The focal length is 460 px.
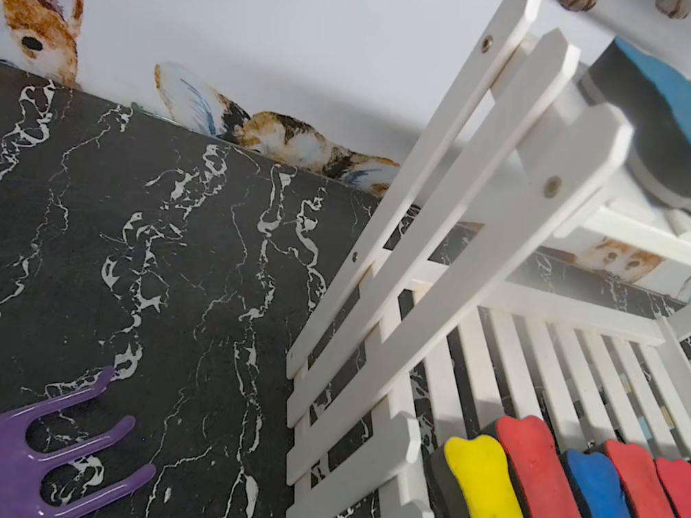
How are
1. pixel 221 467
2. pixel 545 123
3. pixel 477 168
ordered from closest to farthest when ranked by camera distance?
pixel 545 123
pixel 477 168
pixel 221 467

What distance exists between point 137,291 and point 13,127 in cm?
18.6

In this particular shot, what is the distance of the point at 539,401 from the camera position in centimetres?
31.1

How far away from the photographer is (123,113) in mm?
480

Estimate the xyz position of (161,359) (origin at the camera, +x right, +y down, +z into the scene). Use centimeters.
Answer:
(-13.6, 7.1, 34.3)

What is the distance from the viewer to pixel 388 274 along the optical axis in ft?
0.794

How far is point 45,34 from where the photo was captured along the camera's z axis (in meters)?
0.461

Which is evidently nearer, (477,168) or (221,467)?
(477,168)

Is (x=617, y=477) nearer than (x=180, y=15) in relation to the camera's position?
Yes

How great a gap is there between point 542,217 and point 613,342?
26.4 centimetres

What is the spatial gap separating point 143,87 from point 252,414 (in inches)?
13.60

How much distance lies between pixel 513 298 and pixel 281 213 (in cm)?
25.7

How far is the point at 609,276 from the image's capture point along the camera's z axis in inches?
27.49

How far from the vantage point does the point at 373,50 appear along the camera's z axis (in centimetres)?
47.5

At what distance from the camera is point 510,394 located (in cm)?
28.1

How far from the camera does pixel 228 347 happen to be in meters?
0.371

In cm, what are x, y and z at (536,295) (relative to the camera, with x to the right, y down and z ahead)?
(14.1, 2.6, 33.5)

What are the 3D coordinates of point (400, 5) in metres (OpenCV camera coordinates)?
(0.052, -0.222, 0.447)

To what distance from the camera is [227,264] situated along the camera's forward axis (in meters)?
0.418

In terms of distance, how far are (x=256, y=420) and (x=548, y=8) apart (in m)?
0.439

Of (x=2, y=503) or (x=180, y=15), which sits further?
(x=180, y=15)

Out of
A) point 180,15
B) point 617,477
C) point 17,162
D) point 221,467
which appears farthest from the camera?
point 180,15

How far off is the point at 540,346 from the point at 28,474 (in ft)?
1.073
